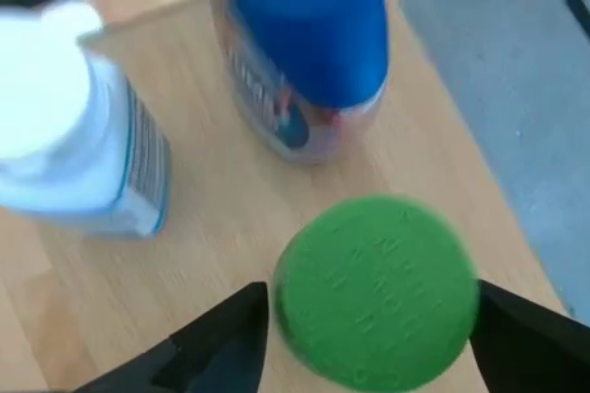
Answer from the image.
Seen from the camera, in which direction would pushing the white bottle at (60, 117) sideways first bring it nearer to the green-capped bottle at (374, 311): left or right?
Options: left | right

right

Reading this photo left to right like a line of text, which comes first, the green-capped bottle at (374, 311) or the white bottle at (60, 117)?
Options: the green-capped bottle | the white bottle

the white bottle

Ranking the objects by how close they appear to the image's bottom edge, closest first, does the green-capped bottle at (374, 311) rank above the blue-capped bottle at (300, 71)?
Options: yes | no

yes

